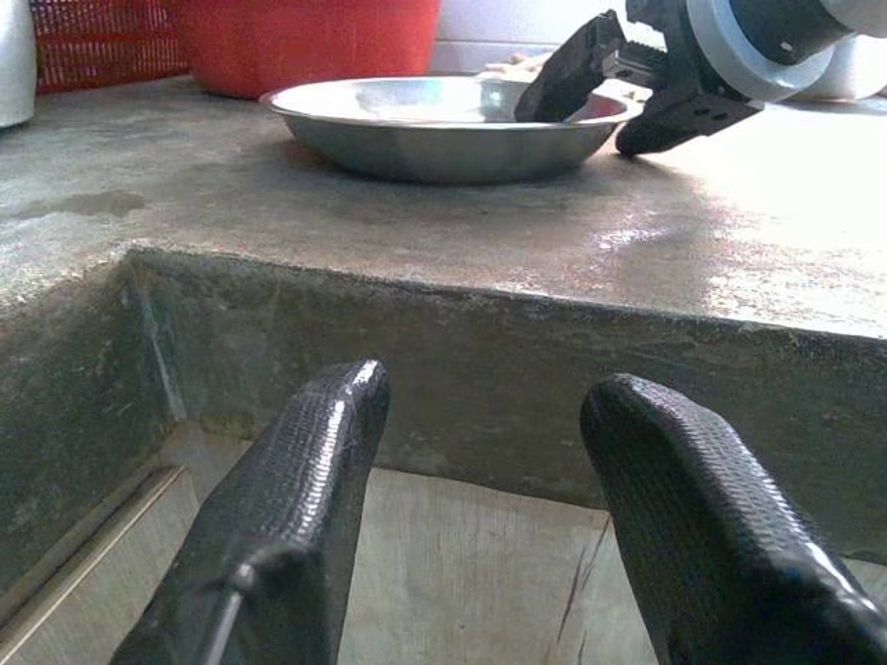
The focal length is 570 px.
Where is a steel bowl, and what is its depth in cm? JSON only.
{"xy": [433, 128], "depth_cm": 21.3}
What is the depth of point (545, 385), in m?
0.166
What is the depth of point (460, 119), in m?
0.356
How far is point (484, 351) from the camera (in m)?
0.166
